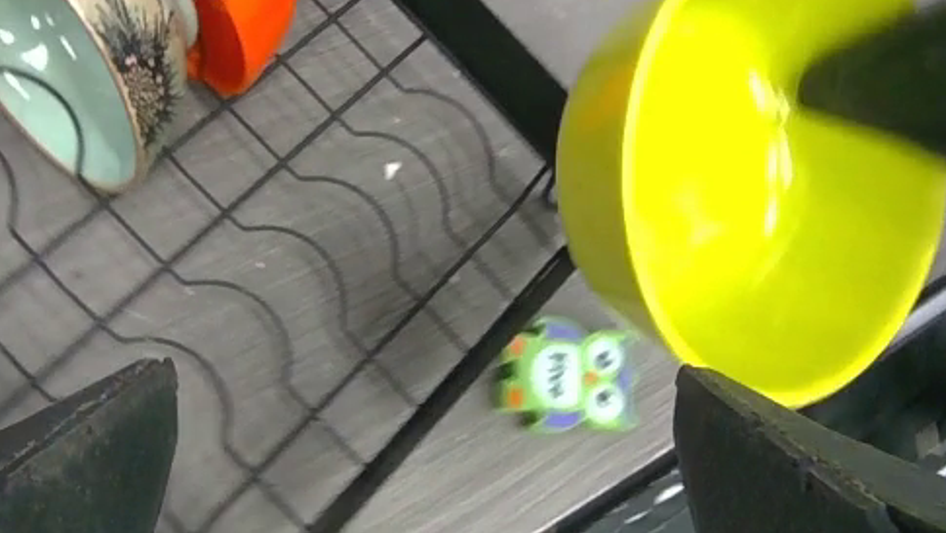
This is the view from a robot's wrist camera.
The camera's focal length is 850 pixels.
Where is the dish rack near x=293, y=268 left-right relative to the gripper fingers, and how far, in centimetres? It comes to 6.5 cm left.
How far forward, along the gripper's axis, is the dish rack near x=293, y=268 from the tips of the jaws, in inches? About 7.1 in, forward only.
